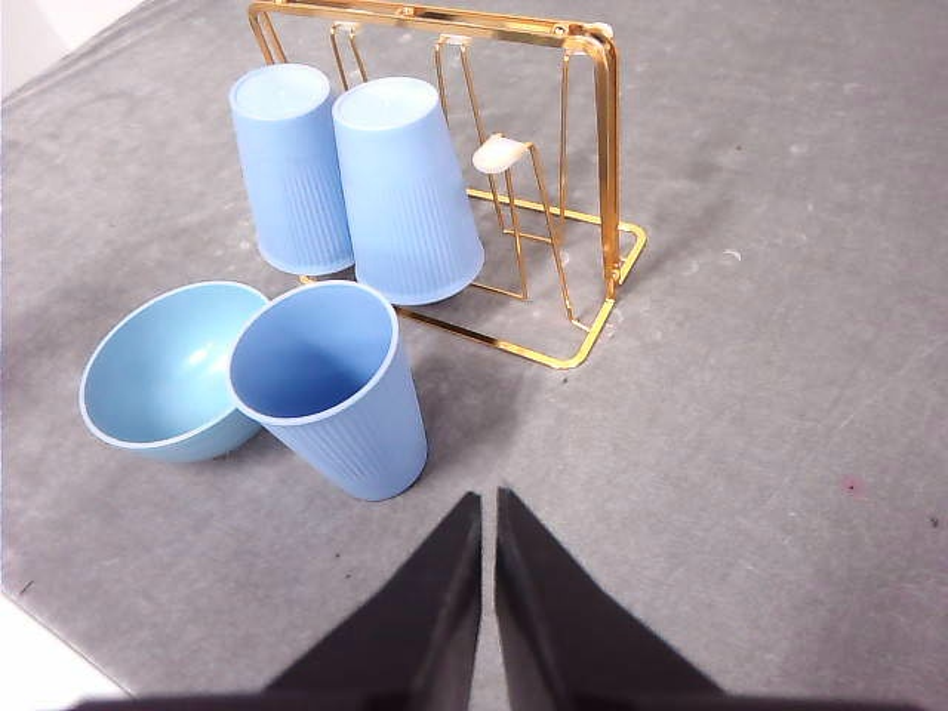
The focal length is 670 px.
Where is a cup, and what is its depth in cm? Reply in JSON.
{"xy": [334, 388], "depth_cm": 37.3}
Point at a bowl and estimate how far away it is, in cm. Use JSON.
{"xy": [168, 372], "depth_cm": 43.4}
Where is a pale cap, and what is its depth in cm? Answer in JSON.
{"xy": [496, 153], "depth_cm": 31.1}
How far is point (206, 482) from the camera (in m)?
0.404
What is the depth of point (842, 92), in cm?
51.4
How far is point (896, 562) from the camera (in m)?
0.307
